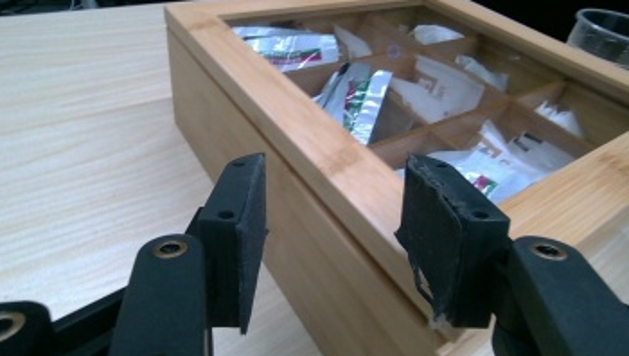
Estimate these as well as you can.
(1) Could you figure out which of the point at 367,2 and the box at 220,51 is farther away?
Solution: point at 367,2
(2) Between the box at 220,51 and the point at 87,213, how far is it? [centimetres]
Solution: 11.8
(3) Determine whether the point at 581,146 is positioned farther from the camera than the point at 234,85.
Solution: yes
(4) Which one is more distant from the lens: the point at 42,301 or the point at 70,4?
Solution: point at 70,4
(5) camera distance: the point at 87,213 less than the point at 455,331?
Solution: no
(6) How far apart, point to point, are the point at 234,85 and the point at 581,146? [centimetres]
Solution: 17.6
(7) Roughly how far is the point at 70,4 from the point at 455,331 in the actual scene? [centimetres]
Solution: 216.4
